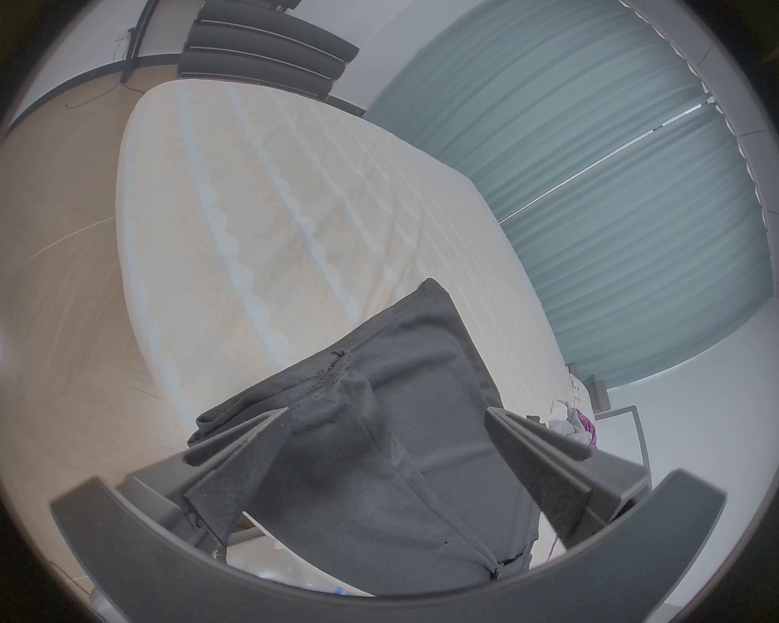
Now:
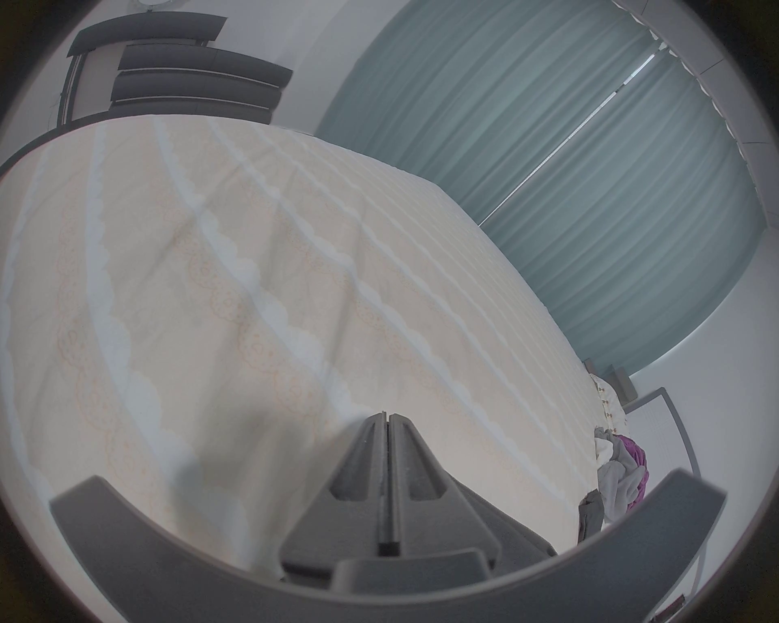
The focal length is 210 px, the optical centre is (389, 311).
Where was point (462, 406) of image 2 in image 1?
[458, 293]
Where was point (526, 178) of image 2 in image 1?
[548, 191]
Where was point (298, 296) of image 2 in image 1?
[404, 226]
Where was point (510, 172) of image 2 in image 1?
[535, 182]
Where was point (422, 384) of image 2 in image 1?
[443, 274]
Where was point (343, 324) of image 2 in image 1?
[418, 241]
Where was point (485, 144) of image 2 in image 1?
[518, 154]
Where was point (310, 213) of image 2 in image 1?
[401, 193]
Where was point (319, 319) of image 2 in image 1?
[410, 236]
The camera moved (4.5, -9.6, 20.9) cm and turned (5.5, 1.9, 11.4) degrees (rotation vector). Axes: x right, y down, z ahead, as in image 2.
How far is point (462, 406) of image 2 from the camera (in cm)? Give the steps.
Match in image 1: (458, 293)
Lens distortion: too large to triangulate
Depth: about 15.6 cm
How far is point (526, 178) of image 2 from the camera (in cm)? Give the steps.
Match in image 1: (548, 191)
Lens distortion: too large to triangulate
Depth: about 99.0 cm
